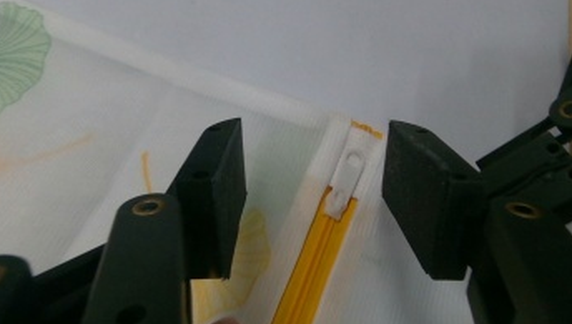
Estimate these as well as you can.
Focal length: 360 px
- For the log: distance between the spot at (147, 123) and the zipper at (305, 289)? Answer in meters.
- 0.084 meters
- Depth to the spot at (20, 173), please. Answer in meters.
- 0.127 meters
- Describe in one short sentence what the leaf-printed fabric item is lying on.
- The leaf-printed fabric item is lying on a plain, pale surface.
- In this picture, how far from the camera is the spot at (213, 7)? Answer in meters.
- 0.166 meters
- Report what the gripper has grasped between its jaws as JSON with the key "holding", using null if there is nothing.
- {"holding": null}
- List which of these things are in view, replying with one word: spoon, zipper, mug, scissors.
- Zipper
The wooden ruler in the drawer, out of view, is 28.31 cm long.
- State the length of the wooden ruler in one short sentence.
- The wooden ruler is 28.31 cm long.
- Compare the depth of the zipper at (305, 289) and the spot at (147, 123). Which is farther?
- The spot at (147, 123)
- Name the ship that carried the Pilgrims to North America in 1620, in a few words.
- The Mayflower
